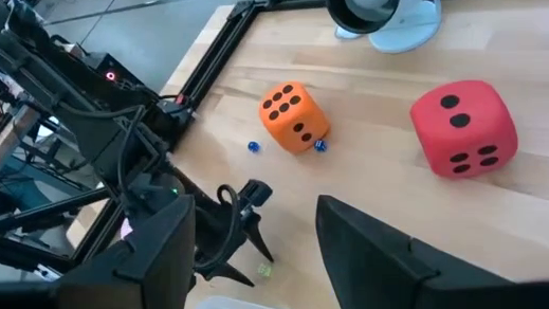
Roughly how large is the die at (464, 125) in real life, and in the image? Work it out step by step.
Real size ≈ 10.1 cm
Endpoints: (448, 84), (482, 171)
Apparent size = √((482 - 448)² + (171 - 84)²) = 93 px
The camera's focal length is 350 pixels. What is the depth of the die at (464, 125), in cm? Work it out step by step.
Depth = focal length × real size / apparent size = 350 × 10.1 / 93 = 38.0 cm
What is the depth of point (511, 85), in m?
0.414
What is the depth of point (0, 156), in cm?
172.9
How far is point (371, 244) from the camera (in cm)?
7.4
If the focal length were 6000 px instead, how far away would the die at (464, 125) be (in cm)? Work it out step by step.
Depth = focal length × real size / apparent size = 6000 × 10.1 / 93 = 651.6 cm
